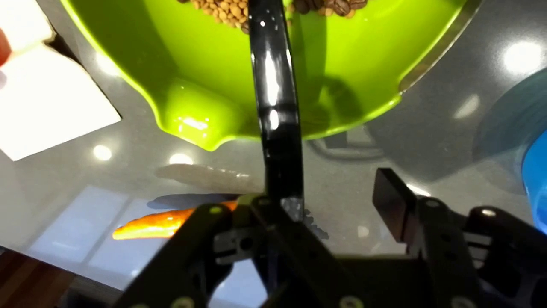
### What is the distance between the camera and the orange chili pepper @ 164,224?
29.6 cm

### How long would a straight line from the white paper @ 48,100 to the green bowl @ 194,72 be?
18.1 cm

